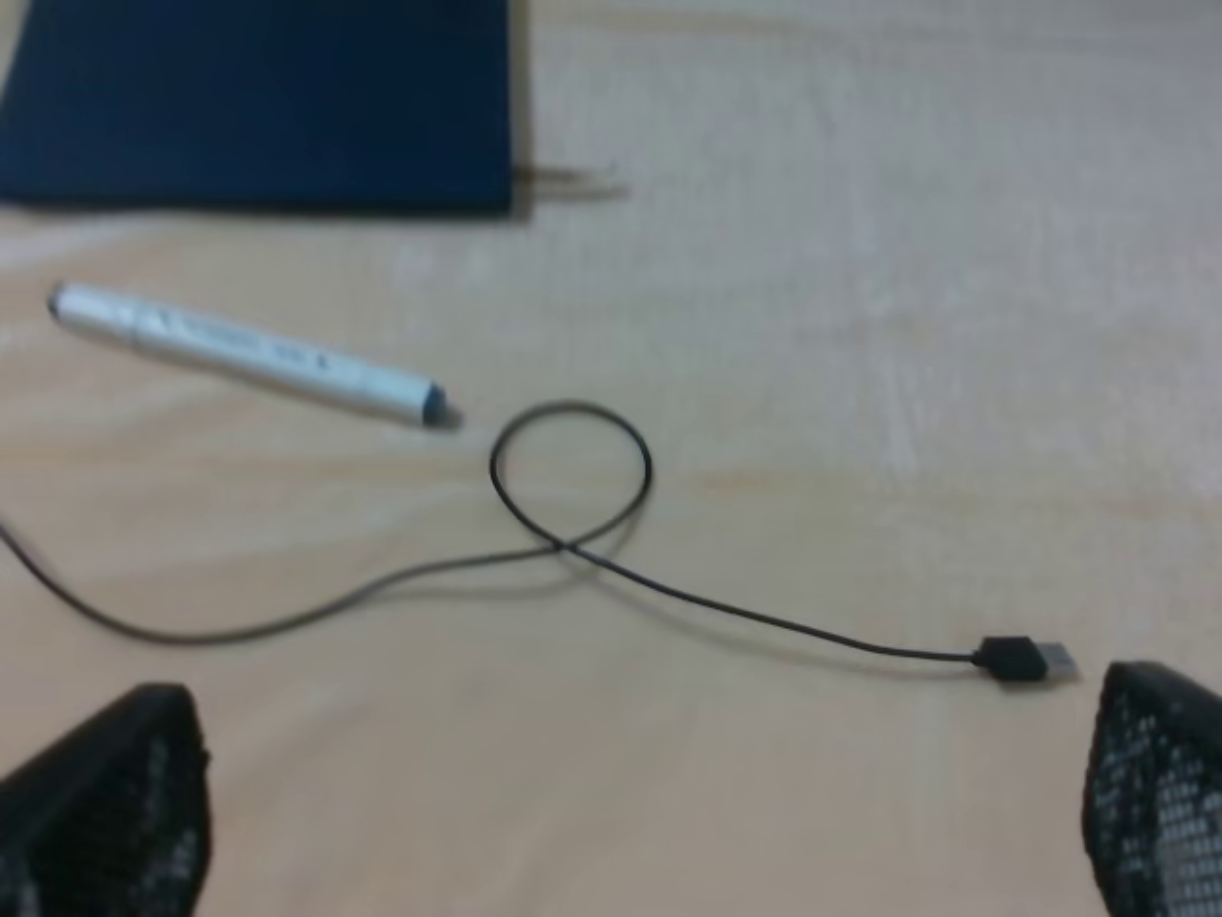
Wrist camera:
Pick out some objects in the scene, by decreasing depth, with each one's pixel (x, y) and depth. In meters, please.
1. dark blue notebook: [380, 106], 0.507 m
2. white marker pen: [149, 327], 0.425 m
3. black USB cable: [1003, 658], 0.389 m

